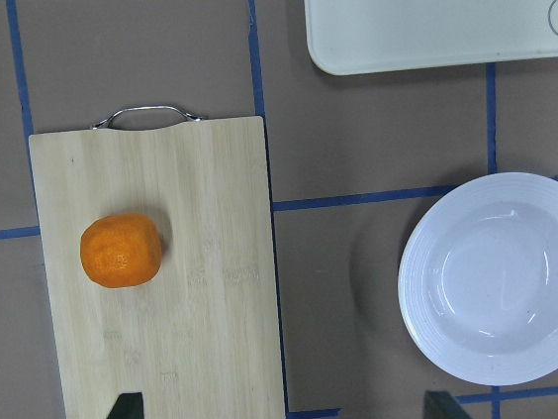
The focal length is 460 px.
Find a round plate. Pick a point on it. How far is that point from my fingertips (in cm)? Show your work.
Where the fingertips would meet: at (279, 403), depth ≈ 16.0 cm
Round plate: at (477, 282), depth ≈ 50.2 cm
Forward = object depth - fingertip depth = 50.2 - 16.0 = 34.2 cm
Right of the fingertips ≈ 24.3 cm
Down from the fingertips ≈ -0.8 cm
Distance = √(forward² + right² + down²) = √(34.2² + 24.3² + (-0.8)²) = 42.0 cm
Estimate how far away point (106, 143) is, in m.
0.474
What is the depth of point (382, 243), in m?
0.500
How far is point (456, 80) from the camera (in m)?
0.477
